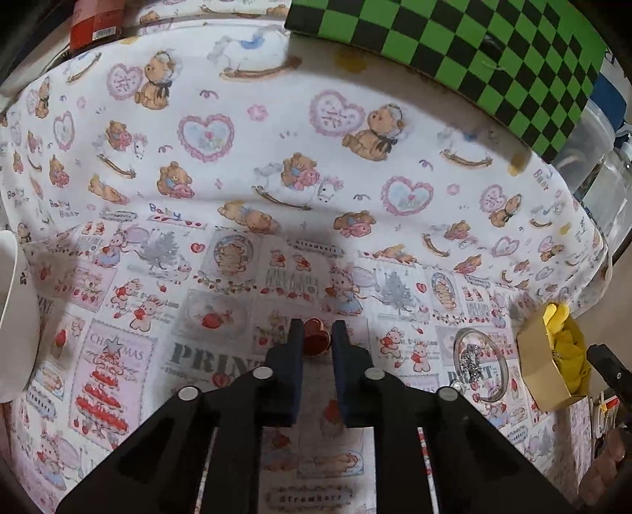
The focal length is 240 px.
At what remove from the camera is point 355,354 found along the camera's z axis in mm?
93

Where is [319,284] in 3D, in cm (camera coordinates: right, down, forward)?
(0.3, 1.3, 16.1)

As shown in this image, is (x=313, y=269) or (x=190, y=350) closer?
(x=190, y=350)

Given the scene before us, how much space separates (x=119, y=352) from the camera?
0.095 metres

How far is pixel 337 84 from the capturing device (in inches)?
3.76

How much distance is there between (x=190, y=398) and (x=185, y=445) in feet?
0.062

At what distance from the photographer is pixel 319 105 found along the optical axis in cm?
10.5

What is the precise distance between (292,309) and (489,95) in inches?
6.40

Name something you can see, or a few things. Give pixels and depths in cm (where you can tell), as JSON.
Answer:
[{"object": "small red heart-shaped jewel", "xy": [316, 336], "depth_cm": 11.9}, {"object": "glass dish", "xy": [475, 364]}, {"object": "red jar", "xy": [100, 19]}, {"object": "yellow-lined box", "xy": [550, 363]}, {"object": "white bowl", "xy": [15, 316]}]

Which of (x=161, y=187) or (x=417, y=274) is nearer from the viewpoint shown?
(x=161, y=187)

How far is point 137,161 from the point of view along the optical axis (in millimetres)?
122

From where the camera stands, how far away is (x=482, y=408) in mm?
126

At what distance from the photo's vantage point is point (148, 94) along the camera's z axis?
0.089m

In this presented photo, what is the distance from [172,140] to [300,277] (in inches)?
4.80

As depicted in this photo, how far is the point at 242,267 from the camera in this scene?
154 mm

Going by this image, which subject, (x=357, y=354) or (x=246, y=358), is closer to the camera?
(x=357, y=354)

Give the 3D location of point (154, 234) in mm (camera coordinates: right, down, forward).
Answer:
(-120, -22, 153)

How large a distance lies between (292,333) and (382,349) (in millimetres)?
68
